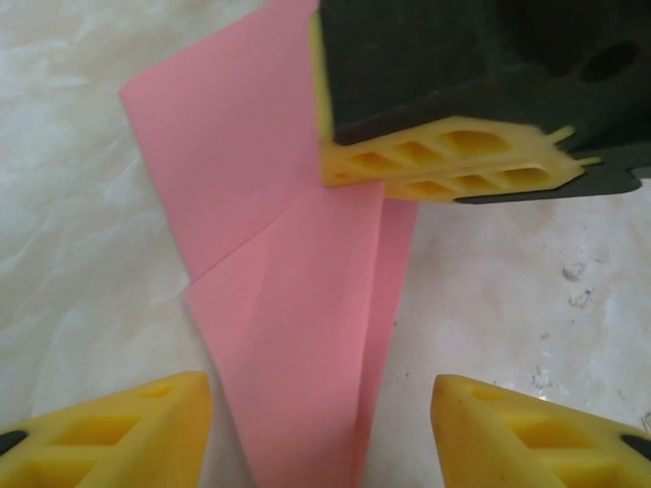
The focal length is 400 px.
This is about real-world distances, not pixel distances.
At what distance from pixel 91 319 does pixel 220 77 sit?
11.1 centimetres

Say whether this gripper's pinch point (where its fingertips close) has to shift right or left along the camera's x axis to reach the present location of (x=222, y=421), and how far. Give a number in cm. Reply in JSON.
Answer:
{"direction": "left", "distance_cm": 2.9}

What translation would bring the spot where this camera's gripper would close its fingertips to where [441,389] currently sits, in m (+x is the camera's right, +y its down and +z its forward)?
(0.026, -0.003, -0.007)

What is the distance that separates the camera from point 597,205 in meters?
0.169

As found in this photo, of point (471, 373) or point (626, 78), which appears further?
point (471, 373)

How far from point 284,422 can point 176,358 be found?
0.038 metres

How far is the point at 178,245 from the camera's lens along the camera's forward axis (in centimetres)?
13.9

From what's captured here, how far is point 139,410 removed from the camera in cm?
7.2

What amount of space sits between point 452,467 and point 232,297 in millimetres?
79

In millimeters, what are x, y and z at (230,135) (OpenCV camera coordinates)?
(-35, -44, 159)

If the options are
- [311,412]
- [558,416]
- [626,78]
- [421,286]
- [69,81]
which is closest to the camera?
[626,78]

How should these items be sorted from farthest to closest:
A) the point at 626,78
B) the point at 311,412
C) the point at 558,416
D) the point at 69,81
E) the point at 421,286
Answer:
the point at 69,81 → the point at 421,286 → the point at 311,412 → the point at 558,416 → the point at 626,78

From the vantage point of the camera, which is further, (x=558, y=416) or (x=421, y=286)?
(x=421, y=286)

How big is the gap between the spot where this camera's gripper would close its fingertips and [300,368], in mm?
24

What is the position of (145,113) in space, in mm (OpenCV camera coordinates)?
(-71, -55, 164)

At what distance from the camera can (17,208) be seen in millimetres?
139

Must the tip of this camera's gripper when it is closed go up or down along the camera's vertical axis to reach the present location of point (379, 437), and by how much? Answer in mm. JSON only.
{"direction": "down", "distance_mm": 22}

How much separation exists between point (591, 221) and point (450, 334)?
0.280 feet

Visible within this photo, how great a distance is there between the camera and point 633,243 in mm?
162

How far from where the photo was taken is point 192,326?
0.127 meters

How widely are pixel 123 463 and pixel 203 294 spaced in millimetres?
76

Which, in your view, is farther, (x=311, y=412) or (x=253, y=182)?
(x=253, y=182)

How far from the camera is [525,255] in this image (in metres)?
0.153

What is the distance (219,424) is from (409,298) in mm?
73

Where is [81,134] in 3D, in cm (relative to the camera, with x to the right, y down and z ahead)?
(-9.4, -4.5, 15.7)

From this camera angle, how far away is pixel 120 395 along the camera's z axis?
0.078 meters

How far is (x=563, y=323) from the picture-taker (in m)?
0.141
